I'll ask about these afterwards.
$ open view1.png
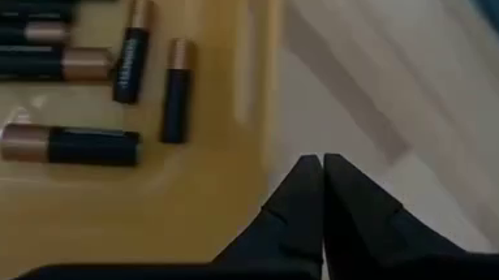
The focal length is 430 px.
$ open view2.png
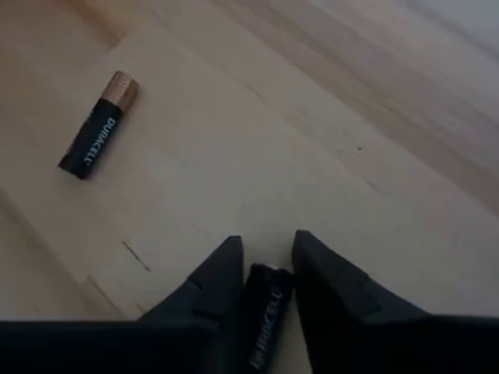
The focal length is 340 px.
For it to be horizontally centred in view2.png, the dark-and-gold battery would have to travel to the right.
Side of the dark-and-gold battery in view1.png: left.
